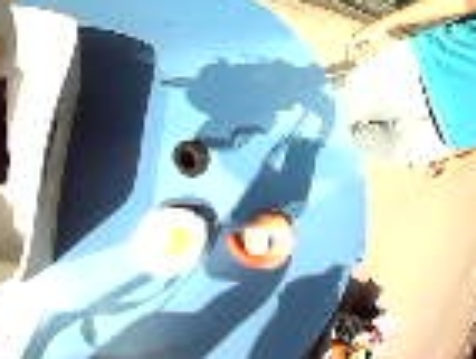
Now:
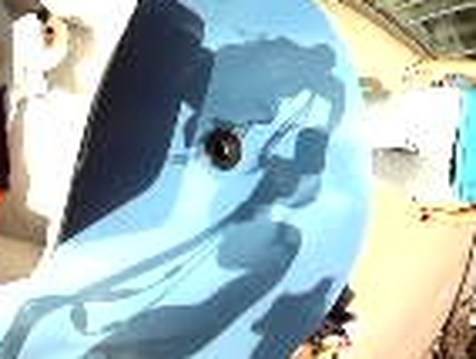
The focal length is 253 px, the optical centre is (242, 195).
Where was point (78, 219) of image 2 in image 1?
[70, 240]
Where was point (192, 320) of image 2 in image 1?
[197, 324]
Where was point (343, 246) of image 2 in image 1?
[341, 235]
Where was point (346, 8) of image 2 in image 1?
[316, 8]
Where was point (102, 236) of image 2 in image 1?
[93, 253]
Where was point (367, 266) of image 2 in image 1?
[388, 257]
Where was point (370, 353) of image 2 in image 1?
[407, 345]
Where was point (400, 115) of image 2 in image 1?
[374, 95]
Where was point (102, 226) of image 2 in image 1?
[92, 244]
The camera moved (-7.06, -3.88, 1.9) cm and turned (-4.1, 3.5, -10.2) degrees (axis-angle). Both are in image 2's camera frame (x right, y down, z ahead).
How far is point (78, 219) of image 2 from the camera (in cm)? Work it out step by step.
Match in image 1: (70, 240)
Lens distortion: too large to triangulate
Depth by eye ≈ 32.1 cm
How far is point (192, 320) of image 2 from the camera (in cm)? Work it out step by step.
Match in image 1: (197, 324)
Lens distortion: too large to triangulate
Depth by eye ≈ 42.7 cm
